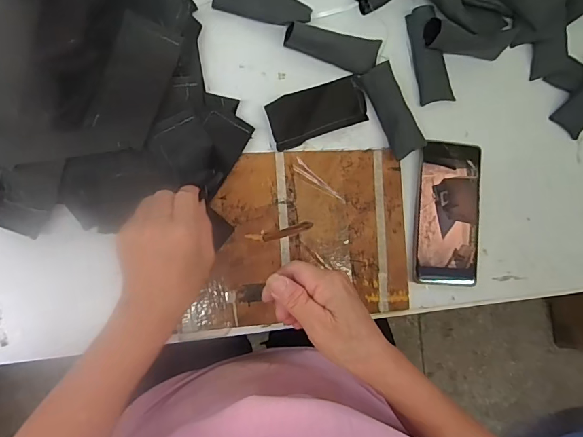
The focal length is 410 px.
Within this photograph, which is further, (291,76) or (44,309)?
(291,76)

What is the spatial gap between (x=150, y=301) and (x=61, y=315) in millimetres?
142

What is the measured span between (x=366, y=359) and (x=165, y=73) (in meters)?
0.315

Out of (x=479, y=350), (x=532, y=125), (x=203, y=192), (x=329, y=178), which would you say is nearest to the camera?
(x=203, y=192)

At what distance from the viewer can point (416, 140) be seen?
45.0cm

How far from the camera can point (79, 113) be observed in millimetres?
373

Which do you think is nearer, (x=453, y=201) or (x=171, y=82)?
(x=171, y=82)

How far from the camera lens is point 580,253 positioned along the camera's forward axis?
503 millimetres

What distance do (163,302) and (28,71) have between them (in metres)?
0.240

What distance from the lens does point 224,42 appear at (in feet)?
1.427

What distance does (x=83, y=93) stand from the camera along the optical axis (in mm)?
369

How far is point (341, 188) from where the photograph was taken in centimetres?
43.9

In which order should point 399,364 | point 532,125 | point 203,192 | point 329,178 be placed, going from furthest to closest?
point 532,125 > point 329,178 > point 203,192 > point 399,364

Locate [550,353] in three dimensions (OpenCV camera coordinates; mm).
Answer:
(824, 429, 1294)

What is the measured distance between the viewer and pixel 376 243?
444 millimetres

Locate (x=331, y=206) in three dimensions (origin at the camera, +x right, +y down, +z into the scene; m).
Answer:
(0.043, -0.013, 0.435)

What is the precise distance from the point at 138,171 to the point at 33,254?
0.416 feet

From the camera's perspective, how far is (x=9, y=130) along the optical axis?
371 mm

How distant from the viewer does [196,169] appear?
403 mm

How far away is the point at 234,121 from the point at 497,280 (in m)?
0.350

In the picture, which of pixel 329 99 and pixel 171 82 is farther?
pixel 329 99

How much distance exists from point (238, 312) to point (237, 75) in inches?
9.88

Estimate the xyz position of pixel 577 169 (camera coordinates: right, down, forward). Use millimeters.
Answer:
(353, -60, 501)
